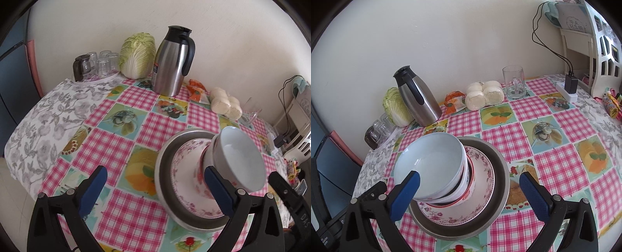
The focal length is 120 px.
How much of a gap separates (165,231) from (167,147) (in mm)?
173

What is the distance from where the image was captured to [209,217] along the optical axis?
0.505 feet

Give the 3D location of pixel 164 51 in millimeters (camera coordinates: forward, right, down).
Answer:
(330, 32, -273)

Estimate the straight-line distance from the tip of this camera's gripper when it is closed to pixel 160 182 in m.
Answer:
0.08

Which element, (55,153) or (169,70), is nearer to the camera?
(55,153)

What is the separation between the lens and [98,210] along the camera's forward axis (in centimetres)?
17.9

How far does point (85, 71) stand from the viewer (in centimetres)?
44.0

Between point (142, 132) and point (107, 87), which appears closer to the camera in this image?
point (142, 132)

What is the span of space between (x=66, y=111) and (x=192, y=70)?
0.58 metres

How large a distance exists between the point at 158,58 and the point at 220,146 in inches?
14.33

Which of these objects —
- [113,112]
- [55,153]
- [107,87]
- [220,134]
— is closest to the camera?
[220,134]

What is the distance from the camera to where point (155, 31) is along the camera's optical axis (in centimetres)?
40.7

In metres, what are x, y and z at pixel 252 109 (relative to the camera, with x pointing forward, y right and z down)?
(0.367, 0.404, -0.101)

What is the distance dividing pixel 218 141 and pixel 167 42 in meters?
0.35

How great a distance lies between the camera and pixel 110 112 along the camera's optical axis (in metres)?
0.34

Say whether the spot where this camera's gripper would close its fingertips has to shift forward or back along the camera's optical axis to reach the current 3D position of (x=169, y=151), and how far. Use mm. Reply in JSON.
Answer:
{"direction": "forward", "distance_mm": 99}

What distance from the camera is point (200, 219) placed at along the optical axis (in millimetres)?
152

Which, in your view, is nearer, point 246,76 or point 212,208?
point 212,208

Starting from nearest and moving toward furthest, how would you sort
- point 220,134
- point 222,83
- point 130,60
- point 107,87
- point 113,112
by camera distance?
point 220,134
point 113,112
point 130,60
point 107,87
point 222,83

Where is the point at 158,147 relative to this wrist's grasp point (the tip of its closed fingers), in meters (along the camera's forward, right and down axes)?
(0.166, 0.008, 0.002)

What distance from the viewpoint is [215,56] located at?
1.406 feet

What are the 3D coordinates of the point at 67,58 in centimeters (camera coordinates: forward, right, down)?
(57.7, -65.9, -55.9)

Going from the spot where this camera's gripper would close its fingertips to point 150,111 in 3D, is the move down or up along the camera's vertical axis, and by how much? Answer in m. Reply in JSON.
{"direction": "up", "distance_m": 0.103}

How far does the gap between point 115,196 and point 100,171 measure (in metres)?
0.15

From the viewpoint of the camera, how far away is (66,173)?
20.8cm

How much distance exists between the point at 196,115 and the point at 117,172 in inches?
12.18

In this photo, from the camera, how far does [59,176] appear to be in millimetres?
197
